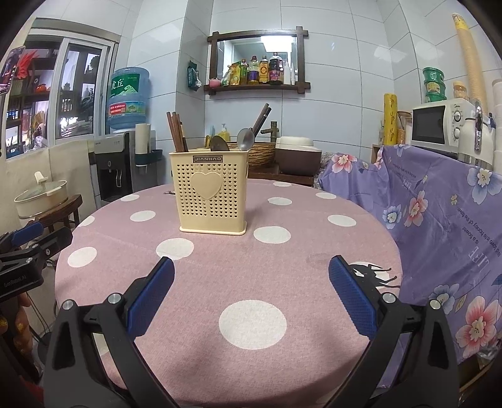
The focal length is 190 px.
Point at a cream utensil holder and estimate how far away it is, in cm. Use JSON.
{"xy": [210, 180], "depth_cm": 32.7}
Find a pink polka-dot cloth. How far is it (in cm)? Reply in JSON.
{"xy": [251, 324], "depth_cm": 17.3}
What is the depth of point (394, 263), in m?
0.252
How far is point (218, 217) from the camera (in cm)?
35.4
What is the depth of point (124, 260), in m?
0.258
